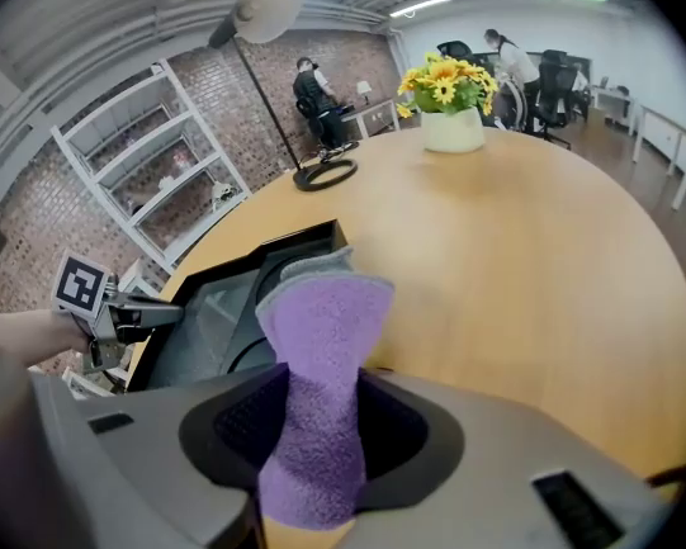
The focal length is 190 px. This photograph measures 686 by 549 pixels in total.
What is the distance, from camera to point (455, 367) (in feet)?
0.371

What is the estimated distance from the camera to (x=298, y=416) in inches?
3.28

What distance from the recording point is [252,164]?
200.7 centimetres

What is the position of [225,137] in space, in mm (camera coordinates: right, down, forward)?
(-1317, -1583, 1653)

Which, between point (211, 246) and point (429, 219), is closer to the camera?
point (429, 219)

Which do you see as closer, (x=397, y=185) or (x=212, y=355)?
(x=212, y=355)

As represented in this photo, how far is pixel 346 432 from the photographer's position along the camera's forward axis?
0.265 ft

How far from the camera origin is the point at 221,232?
478 mm

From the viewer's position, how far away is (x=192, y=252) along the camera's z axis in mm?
489

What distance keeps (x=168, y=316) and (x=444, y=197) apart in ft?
1.417

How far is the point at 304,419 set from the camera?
8.2cm

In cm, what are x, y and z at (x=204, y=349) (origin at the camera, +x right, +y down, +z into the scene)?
(-16.5, 9.2, 18.8)

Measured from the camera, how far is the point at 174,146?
1275mm

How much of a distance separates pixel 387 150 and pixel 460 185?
0.274 meters

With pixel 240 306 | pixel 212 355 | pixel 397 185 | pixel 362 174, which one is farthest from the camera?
pixel 362 174

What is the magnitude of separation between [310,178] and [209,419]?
1.671 ft

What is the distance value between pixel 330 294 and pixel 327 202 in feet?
0.920
